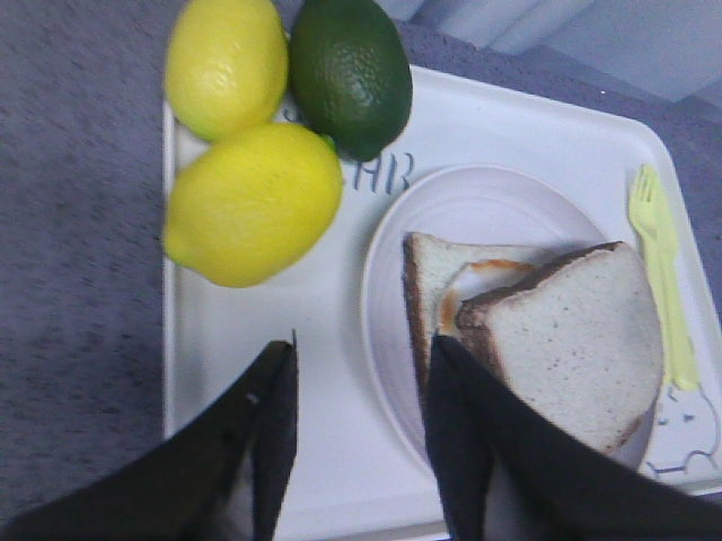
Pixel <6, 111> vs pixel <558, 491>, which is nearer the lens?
Pixel <558, 491>.
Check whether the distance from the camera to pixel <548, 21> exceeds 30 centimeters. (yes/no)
Yes.
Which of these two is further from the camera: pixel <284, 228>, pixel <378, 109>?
Pixel <378, 109>.
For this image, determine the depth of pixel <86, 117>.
Around 25.6 centimeters.
